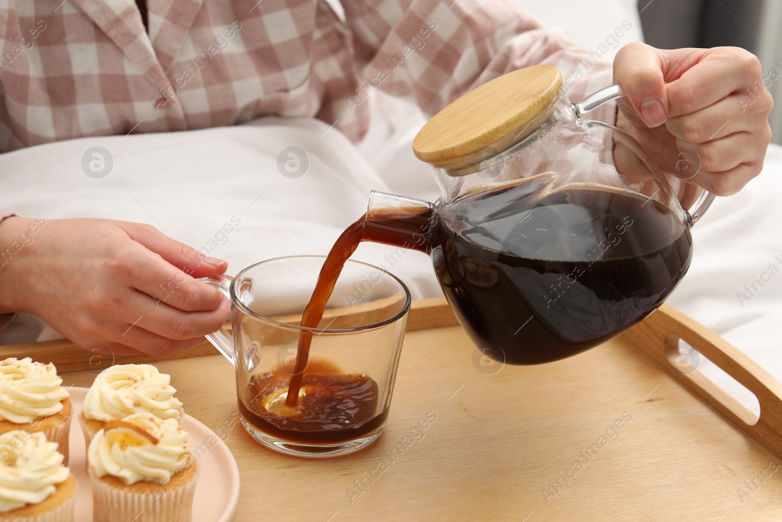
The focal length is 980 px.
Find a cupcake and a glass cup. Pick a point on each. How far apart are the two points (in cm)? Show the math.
Cupcake: pixel (127, 397), depth ~ 50.7 cm
Glass cup: pixel (332, 353), depth ~ 53.3 cm
Offset in the image plane ~ 10.6 cm
Depth offset = 53.3 - 50.7 = 2.6 cm
Total distance = sqrt(offset in the image plane**2 + depth offset**2) = sqrt(10.6**2 + 2.6**2) = 10.9 cm
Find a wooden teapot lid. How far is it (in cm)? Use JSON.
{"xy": [488, 113], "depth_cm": 48.2}
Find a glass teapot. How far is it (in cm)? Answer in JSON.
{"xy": [539, 220], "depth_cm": 48.6}
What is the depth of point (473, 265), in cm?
49.6
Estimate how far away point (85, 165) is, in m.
0.725
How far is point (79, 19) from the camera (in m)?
0.730
